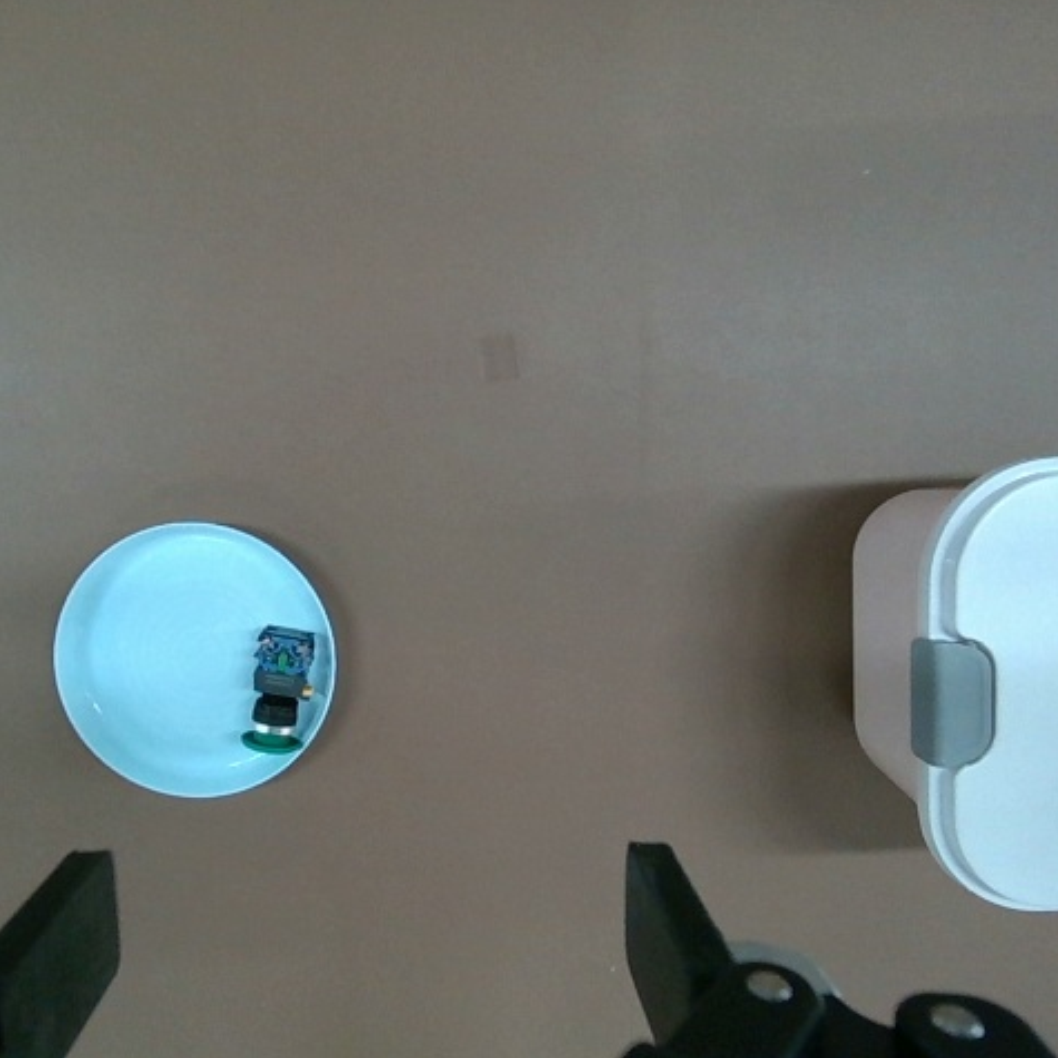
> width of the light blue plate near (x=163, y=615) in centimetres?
18.4
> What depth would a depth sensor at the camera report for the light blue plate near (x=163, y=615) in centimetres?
57.6
